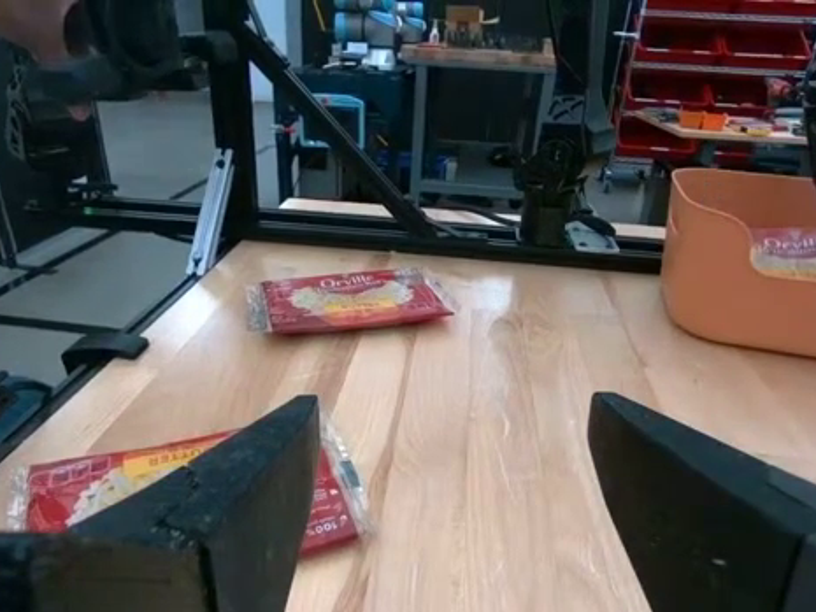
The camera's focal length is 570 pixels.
Input: Suppose the snack wrapper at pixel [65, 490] gets bumped leftward in the photo. Does that move it toward the centre?
Output: No.
Input: From the camera's view, which way would the snack wrapper have to be slid to move it toward the gripper, right or left?
Output: Right.
